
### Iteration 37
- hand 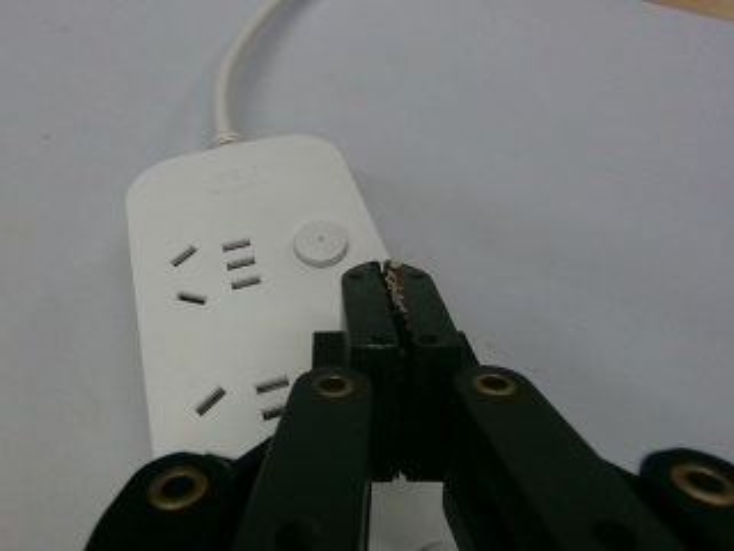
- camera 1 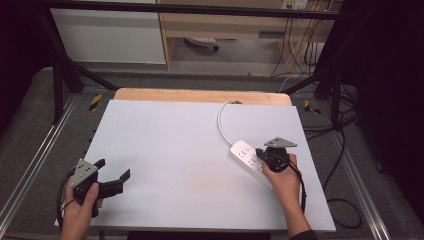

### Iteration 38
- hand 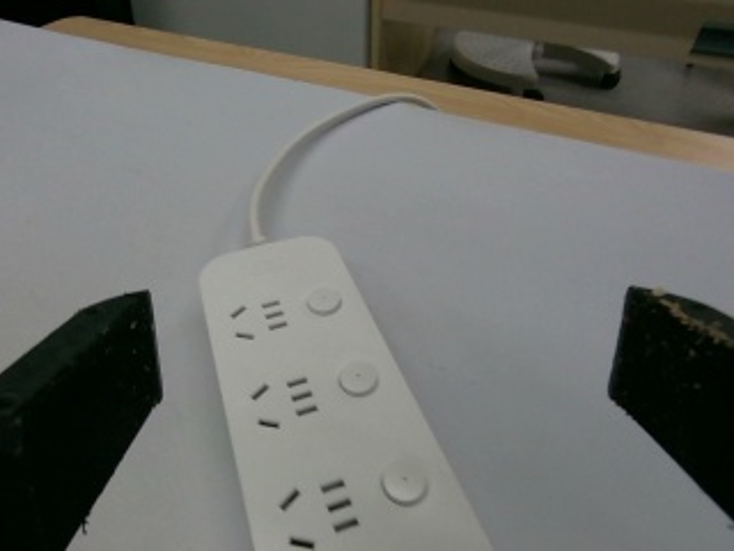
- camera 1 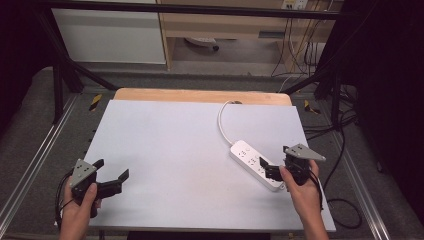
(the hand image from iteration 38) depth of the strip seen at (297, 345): 19.6 cm
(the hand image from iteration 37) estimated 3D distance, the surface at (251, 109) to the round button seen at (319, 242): 10.3 cm
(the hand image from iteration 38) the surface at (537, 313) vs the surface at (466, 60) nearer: The surface at (537, 313)
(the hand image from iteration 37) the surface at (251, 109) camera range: 20.6 cm
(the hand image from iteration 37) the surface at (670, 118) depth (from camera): 21.8 cm
